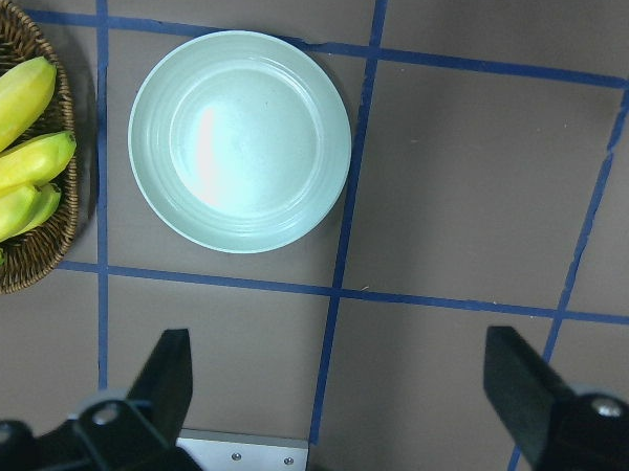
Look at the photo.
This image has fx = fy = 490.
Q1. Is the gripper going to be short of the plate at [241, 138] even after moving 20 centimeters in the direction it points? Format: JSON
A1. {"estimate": true}

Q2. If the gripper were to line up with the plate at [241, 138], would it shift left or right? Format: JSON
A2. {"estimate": "left"}

